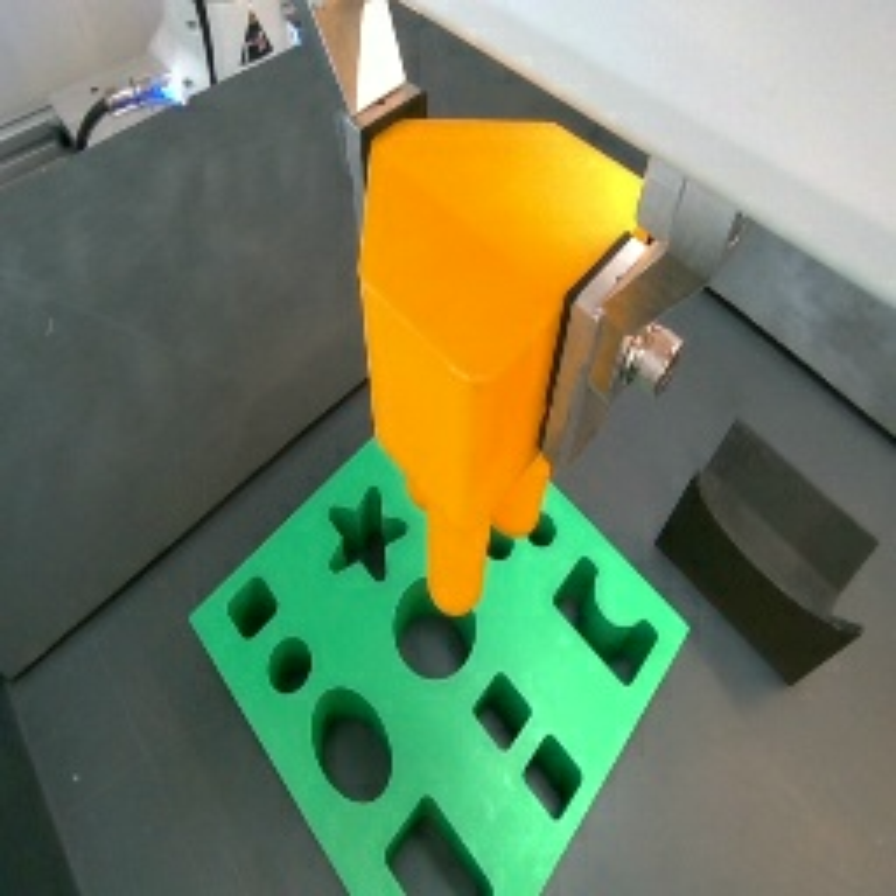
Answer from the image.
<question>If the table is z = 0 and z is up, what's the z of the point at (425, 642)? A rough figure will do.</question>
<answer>Around 0 cm.</answer>
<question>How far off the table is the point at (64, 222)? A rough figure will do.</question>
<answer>Around 17 cm.</answer>
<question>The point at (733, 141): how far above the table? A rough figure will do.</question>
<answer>Around 35 cm.</answer>
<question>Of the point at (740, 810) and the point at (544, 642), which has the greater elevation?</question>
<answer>The point at (544, 642).</answer>
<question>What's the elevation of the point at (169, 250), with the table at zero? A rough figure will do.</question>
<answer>Around 13 cm.</answer>
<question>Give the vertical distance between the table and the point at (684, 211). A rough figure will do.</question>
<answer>Around 33 cm.</answer>
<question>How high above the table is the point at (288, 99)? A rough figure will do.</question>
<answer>Around 15 cm.</answer>
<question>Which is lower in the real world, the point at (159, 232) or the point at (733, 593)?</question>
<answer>The point at (733, 593).</answer>
